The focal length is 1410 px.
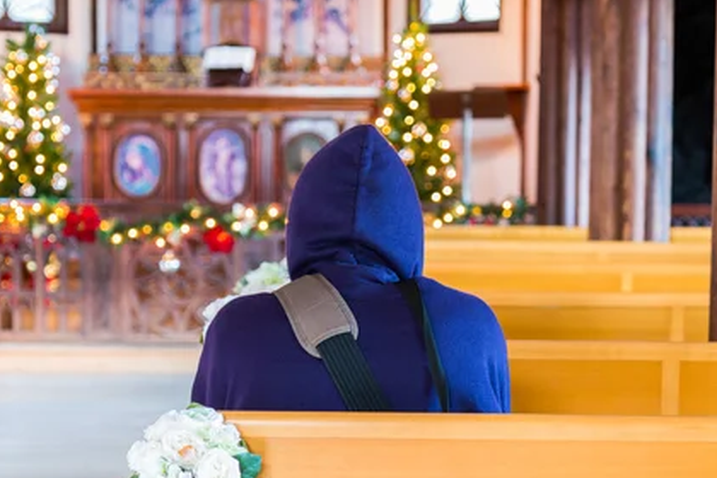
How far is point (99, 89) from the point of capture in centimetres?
1559

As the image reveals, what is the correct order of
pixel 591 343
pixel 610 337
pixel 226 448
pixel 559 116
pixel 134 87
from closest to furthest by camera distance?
pixel 226 448
pixel 591 343
pixel 610 337
pixel 559 116
pixel 134 87

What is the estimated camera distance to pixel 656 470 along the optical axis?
7.50 feet

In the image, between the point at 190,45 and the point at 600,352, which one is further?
the point at 190,45

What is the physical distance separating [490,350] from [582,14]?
10.0 meters

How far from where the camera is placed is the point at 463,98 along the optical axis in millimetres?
13562

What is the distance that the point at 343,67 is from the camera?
55.9 feet

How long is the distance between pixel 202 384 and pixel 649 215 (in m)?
5.94

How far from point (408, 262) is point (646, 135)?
19.3ft

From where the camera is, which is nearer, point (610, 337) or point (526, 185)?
point (610, 337)

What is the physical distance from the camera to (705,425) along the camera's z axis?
226cm

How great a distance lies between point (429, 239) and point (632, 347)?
417 cm

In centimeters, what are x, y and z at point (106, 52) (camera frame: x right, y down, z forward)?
(-302, -225, 1690)

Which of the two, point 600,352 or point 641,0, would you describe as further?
point 641,0

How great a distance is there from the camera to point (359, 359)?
2508 millimetres

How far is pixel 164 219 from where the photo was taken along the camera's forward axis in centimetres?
1024

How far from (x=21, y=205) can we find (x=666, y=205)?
6348 millimetres

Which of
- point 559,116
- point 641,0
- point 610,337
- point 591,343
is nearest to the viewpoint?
point 591,343

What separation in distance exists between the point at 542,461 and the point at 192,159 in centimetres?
1384

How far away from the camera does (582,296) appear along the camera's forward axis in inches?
185

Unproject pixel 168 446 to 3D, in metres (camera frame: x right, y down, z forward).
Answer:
(-0.29, 0.31, 2.13)

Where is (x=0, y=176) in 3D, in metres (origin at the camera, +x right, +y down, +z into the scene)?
(-4.01, -0.70, 15.73)

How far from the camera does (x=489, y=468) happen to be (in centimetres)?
228
